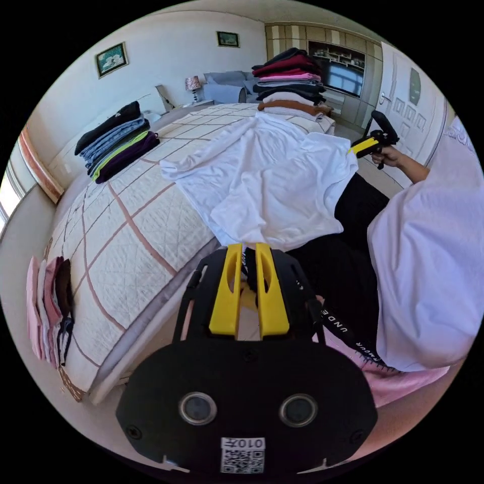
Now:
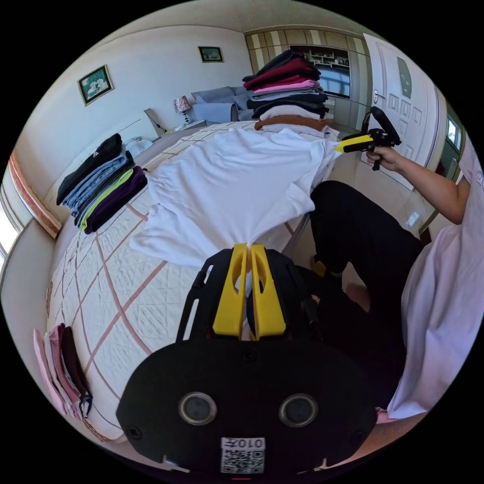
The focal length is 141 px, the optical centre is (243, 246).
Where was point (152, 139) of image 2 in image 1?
[160, 113]
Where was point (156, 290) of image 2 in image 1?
[163, 200]
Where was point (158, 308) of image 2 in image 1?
[162, 210]
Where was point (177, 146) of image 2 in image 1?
[186, 119]
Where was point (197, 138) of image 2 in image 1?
[205, 113]
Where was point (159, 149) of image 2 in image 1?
[168, 121]
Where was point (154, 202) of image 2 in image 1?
[166, 153]
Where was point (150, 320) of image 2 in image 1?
[154, 219]
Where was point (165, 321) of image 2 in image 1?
[166, 218]
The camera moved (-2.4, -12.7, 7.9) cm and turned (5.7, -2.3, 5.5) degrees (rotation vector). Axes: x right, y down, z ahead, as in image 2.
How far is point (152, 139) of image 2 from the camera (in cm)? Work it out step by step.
Same point in image 1: (160, 113)
Lens distortion: too large to triangulate
Depth by eye ≈ 124.6 cm
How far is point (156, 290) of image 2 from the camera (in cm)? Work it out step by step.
Same point in image 1: (163, 200)
Lens distortion: too large to triangulate
Depth by eye ≈ 19.7 cm
